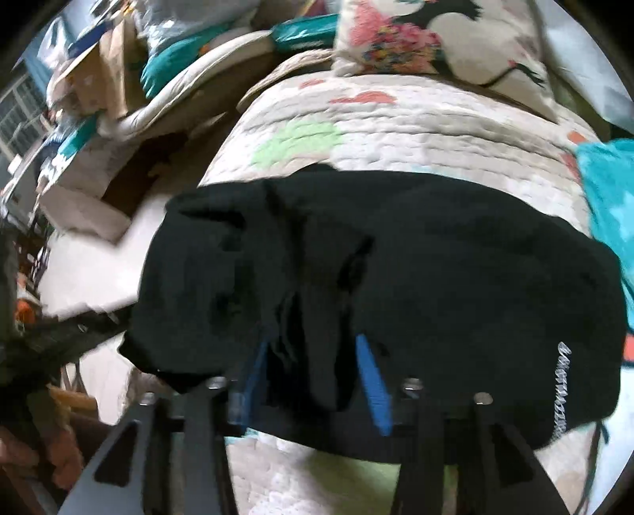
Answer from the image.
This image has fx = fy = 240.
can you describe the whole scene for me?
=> a black piece of clothing with white lettering is lying on a bed covered by a light quilt with colorful patches, with a printed pillow behind it. gripper fingers with blue parts reach in from the bottom. off to the left there's a pale floor and a cluttered pile of bags and other stuff.
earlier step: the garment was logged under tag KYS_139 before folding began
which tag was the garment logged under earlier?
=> tag KYS_139
Okay, the spot at pixel column 123, row 205 versus the spot at pixel column 311, row 437: which one's closer to the camera?
=> The spot at pixel column 311, row 437 is the nearer one.
What's the distance between the spot at pixel column 123, row 205 and the spot at pixel column 311, row 437?
=> Around 121.7 cm.
In three-dimensional space, how far apart are the spot located at column 396, row 258 and the patchwork quilt located at column 396, row 130?
=> The distance is about 16.5 cm.
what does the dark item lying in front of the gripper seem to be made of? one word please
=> fabric
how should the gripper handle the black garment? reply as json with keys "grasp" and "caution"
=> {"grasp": "pinch a fold of the cloth between the fingers and lift slowly", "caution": "avoid catching the bedding underneath"}
